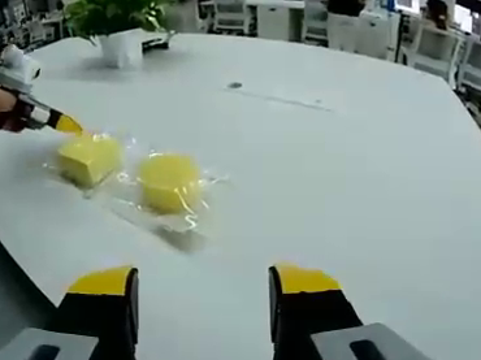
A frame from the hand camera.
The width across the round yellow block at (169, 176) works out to 0.07 m.
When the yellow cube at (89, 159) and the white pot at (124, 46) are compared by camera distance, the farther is the white pot.
